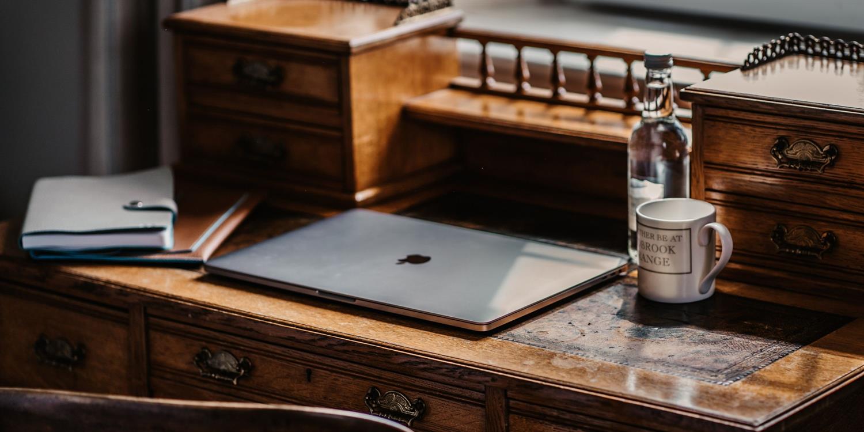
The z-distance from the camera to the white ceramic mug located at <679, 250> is 1.49m.
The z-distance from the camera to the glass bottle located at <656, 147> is 1.59m.
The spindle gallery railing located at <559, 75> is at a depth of 1.83m.
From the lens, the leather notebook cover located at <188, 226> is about 1.70m away.
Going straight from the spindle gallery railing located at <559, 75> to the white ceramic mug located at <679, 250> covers 0.39m.
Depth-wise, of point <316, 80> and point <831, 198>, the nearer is point <831, 198>.
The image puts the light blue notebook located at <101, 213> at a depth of 1.68m.
